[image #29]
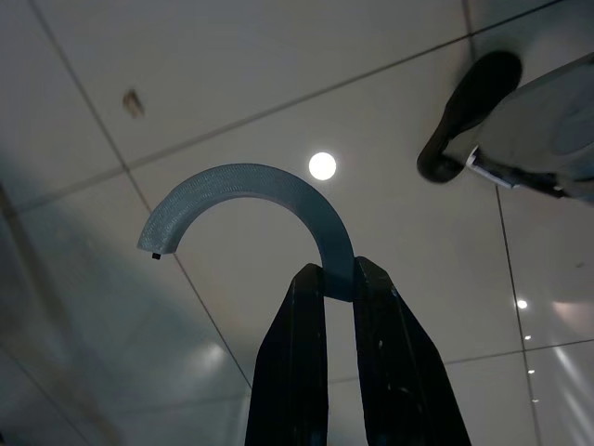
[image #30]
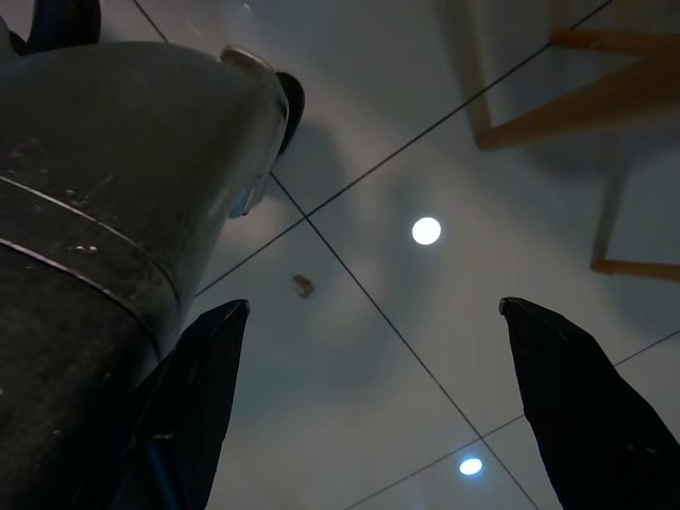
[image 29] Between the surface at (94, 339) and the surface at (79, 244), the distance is 24.7 centimetres.
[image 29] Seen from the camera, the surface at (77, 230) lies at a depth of 81.8 centimetres.
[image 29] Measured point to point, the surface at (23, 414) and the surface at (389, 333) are 133.5 centimetres apart.
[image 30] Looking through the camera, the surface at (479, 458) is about 81.6 centimetres away.
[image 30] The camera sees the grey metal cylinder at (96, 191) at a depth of 9.1 centimetres.
